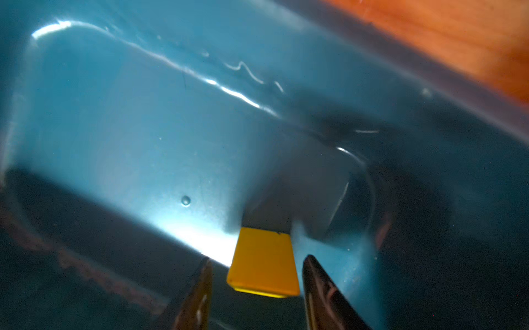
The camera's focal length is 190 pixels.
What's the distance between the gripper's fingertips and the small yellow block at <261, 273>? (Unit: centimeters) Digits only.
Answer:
0.7
